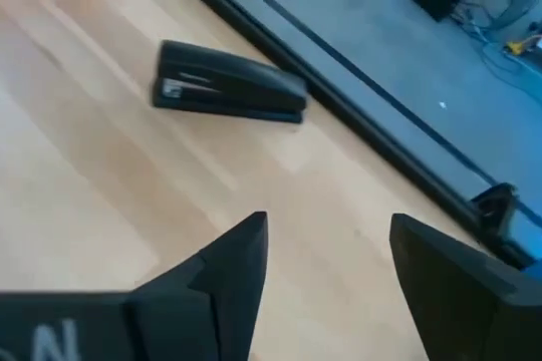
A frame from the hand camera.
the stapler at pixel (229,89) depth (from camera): 12 inches
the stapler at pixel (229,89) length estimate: 6 inches
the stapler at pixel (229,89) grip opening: 2 inches
